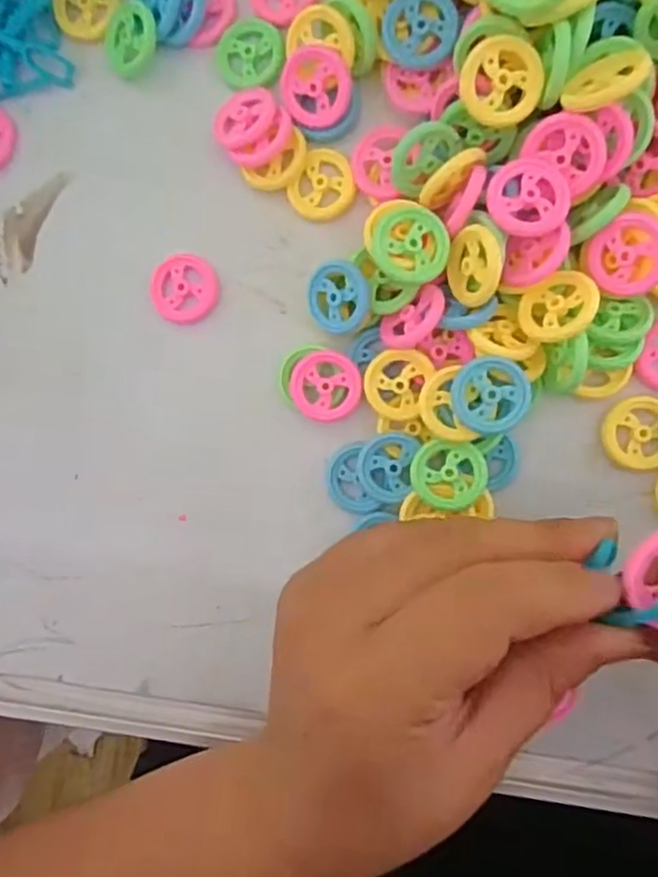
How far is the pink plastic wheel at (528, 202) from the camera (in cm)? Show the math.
Edges: (485, 197), (571, 197)
Actual size ≈ 3.2 cm
Size in pixels = 571 - 485 = 86 px
Focal length ≈ 660 px
Distance from the camera = focal length * actual size / size in pixels = 660 * 3.2 / 86 = 24.6 cm
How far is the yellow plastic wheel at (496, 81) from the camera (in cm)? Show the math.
Edges: (501, 35), (501, 129)
Actual size ≈ 3.4 cm
Size in pixels = 129 - 35 = 94 px
Distance from the camera = focal length * actual size / size in pixels = 660 * 3.4 / 94 = 23.9 cm
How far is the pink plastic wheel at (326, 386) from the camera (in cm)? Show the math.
Edges: (287, 386), (362, 386)
Actual size ≈ 3.1 cm
Size in pixels = 362 - 287 = 75 px
Distance from the camera = focal length * actual size / size in pixels = 660 * 3.1 / 75 = 27.3 cm
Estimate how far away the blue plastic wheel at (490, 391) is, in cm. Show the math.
Edges: (450, 396), (531, 396)
Actual size ≈ 3.2 cm
Size in pixels = 531 - 450 = 81 px
Distance from the camera = focal length * actual size / size in pixels = 660 * 3.2 / 81 = 26.1 cm
